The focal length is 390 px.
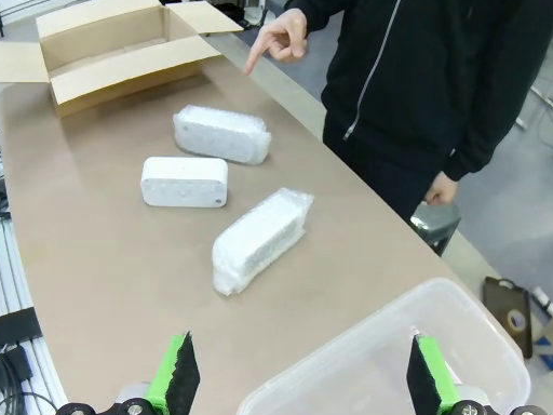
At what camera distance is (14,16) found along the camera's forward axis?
308.7 cm

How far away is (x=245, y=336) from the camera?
50.1 cm

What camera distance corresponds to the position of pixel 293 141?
0.776 meters

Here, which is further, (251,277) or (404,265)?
(404,265)

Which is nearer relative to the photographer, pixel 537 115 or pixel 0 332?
pixel 0 332

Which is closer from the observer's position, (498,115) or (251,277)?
(251,277)

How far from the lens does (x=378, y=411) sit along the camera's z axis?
0.450 m

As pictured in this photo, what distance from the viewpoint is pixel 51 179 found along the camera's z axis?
643 mm

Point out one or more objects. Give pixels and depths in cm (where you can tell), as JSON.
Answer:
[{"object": "clear tub", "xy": [388, 397]}, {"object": "bare clock", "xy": [184, 179], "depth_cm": 58.2}]

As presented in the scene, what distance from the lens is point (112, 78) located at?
675mm

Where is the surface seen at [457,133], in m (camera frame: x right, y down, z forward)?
(0.353, -0.149, 0.706)

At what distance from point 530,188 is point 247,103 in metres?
2.288

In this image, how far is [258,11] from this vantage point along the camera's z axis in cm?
305.5

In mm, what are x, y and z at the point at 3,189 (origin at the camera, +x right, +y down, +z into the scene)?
(-638, -51, 765)

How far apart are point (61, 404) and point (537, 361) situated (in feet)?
6.121

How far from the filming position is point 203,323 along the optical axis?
50.7 cm

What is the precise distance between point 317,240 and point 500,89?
419mm

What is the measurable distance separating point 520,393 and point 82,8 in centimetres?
127.0
